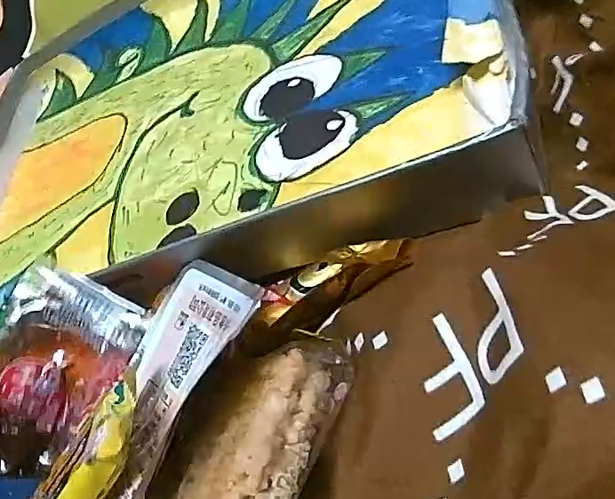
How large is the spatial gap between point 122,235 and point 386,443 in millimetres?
215

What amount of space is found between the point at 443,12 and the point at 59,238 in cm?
24.1

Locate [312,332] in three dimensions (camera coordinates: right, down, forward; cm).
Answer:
(0.1, 2.4, 18.9)

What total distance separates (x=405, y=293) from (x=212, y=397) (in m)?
0.06

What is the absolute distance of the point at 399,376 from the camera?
0.16m

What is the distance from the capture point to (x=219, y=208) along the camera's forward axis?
29.7 cm

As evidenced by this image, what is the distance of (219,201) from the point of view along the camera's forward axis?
29.9cm

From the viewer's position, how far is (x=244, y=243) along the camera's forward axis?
9.12 inches

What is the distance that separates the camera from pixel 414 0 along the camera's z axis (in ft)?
1.02

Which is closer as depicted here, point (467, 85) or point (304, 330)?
point (304, 330)

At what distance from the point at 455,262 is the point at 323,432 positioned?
56 mm

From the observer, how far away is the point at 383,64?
0.29m

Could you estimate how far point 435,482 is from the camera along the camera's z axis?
14.0 centimetres

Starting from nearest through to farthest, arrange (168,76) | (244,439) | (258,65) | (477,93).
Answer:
(244,439) → (477,93) → (258,65) → (168,76)

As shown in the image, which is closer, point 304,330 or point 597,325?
point 597,325

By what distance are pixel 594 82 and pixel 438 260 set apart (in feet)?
0.30

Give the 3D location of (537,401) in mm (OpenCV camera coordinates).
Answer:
(48, 29, 128)

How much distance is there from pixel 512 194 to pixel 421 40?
11.9 cm

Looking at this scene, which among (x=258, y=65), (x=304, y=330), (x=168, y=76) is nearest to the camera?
(x=304, y=330)

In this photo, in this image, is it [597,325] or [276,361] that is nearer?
[597,325]

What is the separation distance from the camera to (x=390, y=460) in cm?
15.1

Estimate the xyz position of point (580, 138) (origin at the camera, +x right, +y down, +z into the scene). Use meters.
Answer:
(0.092, -0.040, 0.209)

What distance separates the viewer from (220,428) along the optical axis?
161 mm
